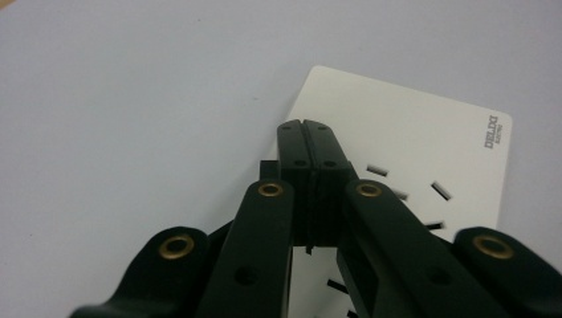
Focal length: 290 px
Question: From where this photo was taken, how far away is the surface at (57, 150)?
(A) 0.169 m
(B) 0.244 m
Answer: A

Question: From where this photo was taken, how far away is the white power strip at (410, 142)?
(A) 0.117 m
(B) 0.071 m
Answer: A

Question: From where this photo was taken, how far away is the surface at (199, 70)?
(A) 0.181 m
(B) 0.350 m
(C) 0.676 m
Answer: A

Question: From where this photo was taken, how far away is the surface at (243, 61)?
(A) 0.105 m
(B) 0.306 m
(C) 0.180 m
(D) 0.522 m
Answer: C

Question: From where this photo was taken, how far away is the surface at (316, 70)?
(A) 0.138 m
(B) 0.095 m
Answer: A

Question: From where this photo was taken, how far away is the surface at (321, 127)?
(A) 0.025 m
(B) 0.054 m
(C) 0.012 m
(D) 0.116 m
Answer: D

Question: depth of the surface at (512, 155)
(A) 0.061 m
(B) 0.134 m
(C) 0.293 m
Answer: B

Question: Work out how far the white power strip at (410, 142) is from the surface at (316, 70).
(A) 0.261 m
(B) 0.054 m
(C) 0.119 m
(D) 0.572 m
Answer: B

